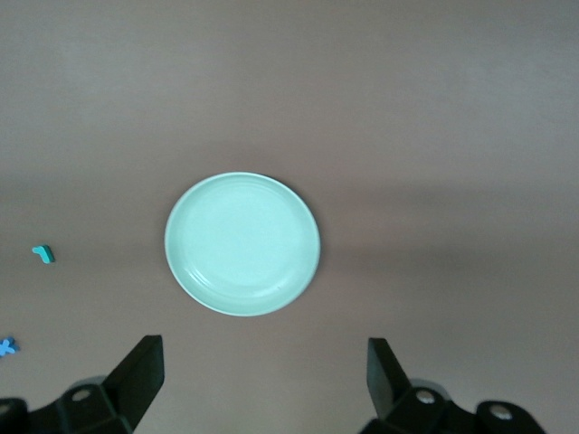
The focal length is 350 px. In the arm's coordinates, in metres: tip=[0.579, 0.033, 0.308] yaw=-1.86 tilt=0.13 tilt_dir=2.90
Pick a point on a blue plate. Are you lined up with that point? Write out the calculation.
Blue plate: at (242, 235)
Where the gripper would land: (279, 207)
Gap right in the picture ≈ -0.051 m
Gap up in the picture ≈ -0.039 m
Picture right, in the arm's axes = (cos(yaw), sin(yaw)) = (cos(-1.86), sin(-1.86)) = (-0.285, -0.958)
Picture up, in the arm's axes = (-sin(yaw), cos(yaw)) = (0.958, -0.285)
Move = gap right * picture right + gap up * picture up = -0.051 * (-0.285, -0.958) + (-0.039) * (0.958, -0.285) = (-0.023, 0.060) m
Goal = tip + move = (0.579, 0.033) + (-0.023, 0.060) = (0.556, 0.093) m
Length of the move = sqrt((-0.023)^2 + 0.060^2) = 0.064 m
Lined up (within 0.02 m)? 0.064 >= 0.02, so no
